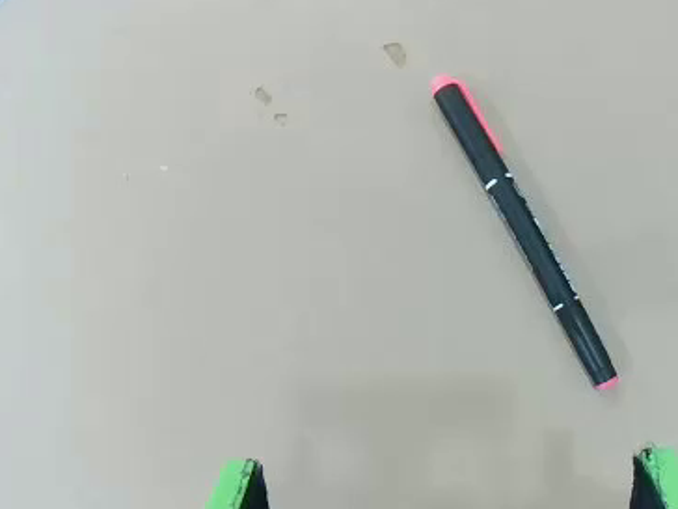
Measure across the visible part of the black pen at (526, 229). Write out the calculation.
Real size ~ 13.6 cm
Edge pixels: (442, 77), (613, 385)
Size in the image = sqrt((613 - 442)**2 + (385 - 77)**2) = 352 px
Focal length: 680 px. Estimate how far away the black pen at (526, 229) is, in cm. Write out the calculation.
Depth = focal length * real size / size in the image = 680 * 13.6 / 352 = 26.3 cm
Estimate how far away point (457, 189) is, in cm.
25.7
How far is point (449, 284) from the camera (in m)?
0.253
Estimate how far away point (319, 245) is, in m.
0.262
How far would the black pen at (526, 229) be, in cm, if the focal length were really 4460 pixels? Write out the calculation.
Depth = focal length * real size / size in the image = 4460 * 13.6 / 352 = 172.3 cm
